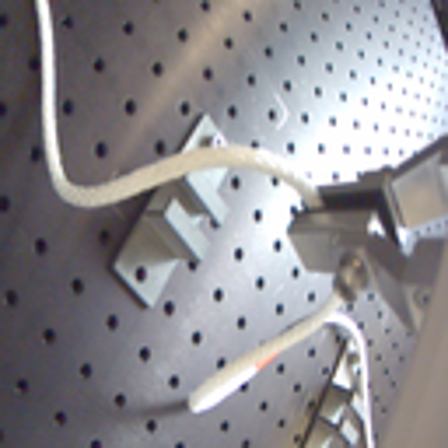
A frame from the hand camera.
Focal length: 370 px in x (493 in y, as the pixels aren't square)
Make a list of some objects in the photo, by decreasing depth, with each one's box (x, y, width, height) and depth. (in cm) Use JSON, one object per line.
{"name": "white cable", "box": [326, 312, 48, 136], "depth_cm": 29.2}
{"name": "gray metal bracket", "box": [112, 116, 116, 192], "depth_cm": 18.9}

